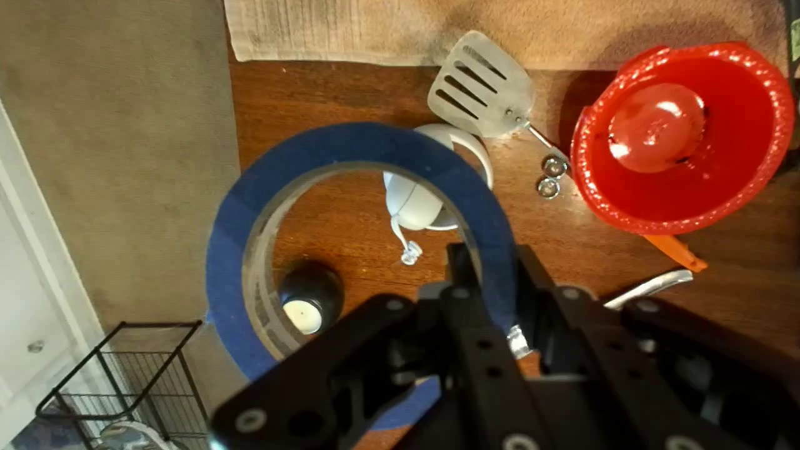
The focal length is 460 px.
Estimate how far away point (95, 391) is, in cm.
157.1
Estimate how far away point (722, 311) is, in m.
0.446
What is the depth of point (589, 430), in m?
0.083
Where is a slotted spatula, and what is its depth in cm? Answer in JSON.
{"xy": [482, 91], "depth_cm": 36.2}
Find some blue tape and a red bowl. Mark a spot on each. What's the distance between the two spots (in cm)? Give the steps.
Blue tape: at (348, 145), depth ≈ 15.2 cm
Red bowl: at (673, 200), depth ≈ 37.5 cm
Difference in the image plane ≈ 23.9 cm
Depth difference = 37.5 − 15.2 = 22.3 cm
Total distance = √(difference in the image plane² + depth difference²) = √(23.9² + 22.3²) = 32.7 cm
